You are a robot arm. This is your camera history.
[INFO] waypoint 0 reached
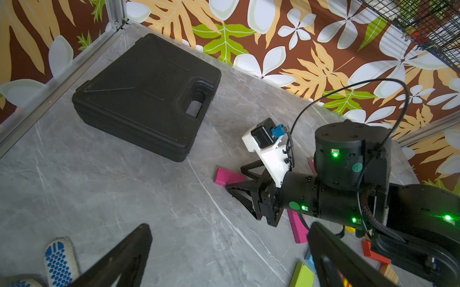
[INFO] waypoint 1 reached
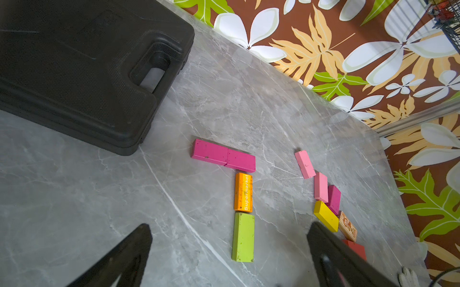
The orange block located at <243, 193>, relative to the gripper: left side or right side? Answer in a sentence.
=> In the photo, the orange block located at <243, 193> is found to the right of the gripper.
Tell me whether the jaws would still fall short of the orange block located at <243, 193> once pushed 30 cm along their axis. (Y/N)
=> N
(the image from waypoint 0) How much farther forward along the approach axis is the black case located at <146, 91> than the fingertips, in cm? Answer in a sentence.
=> The along-axis distance from the fingertips to the black case located at <146, 91> works out to 23.0 cm.
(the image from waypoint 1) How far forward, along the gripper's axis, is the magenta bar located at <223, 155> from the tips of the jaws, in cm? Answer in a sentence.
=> The remaining forward travel before the fingers are even with the magenta bar located at <223, 155> is 17.5 cm.
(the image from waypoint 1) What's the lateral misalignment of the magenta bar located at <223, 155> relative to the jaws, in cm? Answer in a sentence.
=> With respect to the gripper tips, the lateral displacement of the magenta bar located at <223, 155> is 1.0 cm to the left.
